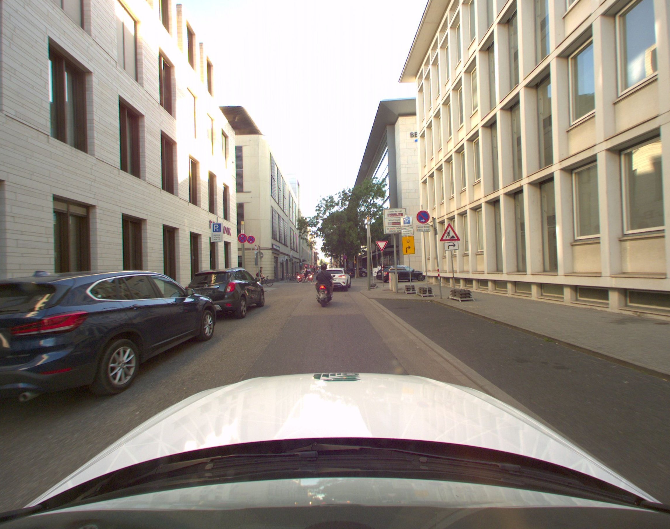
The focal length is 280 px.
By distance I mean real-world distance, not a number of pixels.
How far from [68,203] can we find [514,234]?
47.9 feet

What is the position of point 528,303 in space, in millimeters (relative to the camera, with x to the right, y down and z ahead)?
(6108, 1203, 8959)

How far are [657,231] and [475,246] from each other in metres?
7.37

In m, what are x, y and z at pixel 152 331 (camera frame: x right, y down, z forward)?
(-2.80, 1.02, 4.29)

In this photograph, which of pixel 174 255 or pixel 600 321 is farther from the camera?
pixel 174 255

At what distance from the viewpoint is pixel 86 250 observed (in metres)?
8.51

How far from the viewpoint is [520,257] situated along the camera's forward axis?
35.3 ft

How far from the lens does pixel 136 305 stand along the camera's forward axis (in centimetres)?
412

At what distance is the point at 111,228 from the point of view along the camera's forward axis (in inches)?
362

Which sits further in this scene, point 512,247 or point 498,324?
point 512,247

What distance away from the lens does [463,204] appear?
14.4m

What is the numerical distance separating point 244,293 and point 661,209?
10.3 m

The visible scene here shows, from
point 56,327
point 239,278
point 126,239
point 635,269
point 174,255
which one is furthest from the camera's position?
point 174,255

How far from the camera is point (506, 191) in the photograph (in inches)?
416

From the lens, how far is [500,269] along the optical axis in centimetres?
1186

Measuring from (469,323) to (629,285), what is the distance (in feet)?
11.3

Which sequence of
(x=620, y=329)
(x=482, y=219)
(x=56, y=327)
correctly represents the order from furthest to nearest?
(x=482, y=219), (x=620, y=329), (x=56, y=327)

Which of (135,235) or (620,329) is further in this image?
(135,235)

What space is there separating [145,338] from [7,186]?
5.78m

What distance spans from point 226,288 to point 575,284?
389 inches

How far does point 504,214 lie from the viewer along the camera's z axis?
10.8m

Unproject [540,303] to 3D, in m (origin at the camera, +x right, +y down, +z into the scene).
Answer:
(6.32, 1.19, 8.76)

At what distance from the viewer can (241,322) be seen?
8.31 m
